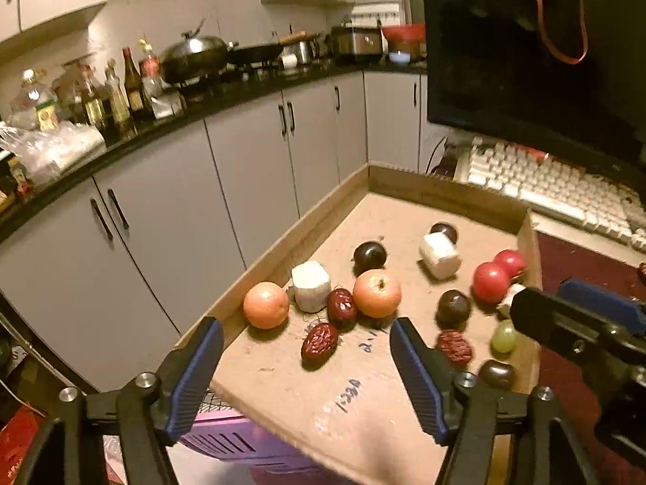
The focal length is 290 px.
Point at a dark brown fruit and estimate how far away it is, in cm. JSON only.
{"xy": [321, 341], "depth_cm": 17.4}
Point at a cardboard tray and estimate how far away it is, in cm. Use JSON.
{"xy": [369, 436], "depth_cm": 13.5}
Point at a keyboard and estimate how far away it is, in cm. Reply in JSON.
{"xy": [556, 189], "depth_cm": 27.5}
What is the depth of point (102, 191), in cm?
58.0
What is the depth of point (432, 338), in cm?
18.0
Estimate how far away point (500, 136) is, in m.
0.357
